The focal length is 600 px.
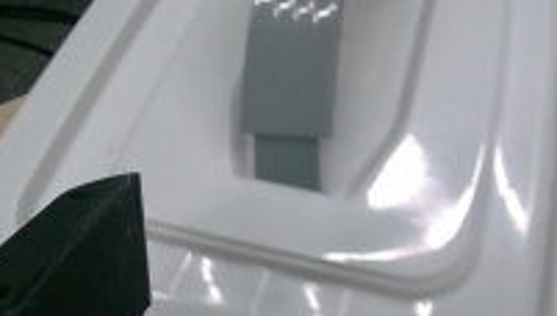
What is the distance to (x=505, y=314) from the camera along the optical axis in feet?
0.565

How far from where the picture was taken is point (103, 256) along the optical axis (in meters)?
0.084

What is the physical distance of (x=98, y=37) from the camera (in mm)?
250

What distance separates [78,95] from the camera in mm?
232

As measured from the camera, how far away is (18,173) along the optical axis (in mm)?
213

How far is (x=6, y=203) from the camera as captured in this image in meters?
0.206

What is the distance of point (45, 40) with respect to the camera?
138.1cm
